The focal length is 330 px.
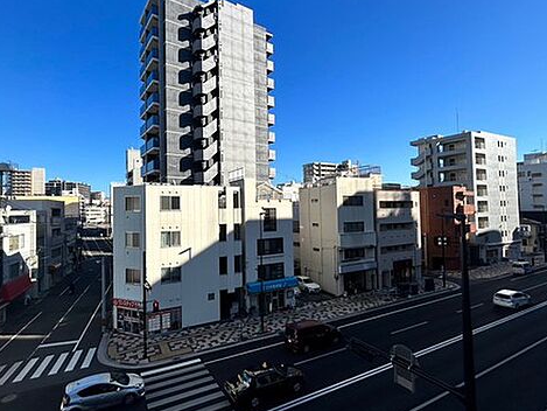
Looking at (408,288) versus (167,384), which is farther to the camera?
(408,288)

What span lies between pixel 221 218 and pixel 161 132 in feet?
66.2

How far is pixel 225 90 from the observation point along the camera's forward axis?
4585 cm

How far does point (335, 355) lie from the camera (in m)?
22.2

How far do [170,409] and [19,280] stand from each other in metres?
29.4

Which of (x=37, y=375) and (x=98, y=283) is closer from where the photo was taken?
(x=37, y=375)

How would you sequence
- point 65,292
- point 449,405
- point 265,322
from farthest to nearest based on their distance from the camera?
point 65,292, point 265,322, point 449,405

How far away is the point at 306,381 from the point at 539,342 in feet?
56.1

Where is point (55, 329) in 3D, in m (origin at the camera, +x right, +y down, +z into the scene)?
(-19.96, 11.32, 28.62)

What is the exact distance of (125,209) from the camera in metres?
28.0

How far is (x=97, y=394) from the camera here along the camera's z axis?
50.3 ft

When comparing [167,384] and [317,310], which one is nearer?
[167,384]

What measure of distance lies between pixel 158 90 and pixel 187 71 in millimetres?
4925

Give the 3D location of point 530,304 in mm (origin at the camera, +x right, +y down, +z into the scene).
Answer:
(25309, 9745, 34351)

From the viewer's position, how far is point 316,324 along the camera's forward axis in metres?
23.4

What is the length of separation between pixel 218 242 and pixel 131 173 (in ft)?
134

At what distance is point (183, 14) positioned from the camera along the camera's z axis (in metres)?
45.5

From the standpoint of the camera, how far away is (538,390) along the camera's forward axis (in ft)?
56.6

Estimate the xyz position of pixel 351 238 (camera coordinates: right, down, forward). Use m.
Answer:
(9.34, 4.00, 40.42)

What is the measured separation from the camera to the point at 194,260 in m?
29.2

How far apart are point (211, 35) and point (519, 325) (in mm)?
47566

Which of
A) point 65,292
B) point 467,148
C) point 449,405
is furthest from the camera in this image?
point 467,148

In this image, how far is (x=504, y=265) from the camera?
194ft
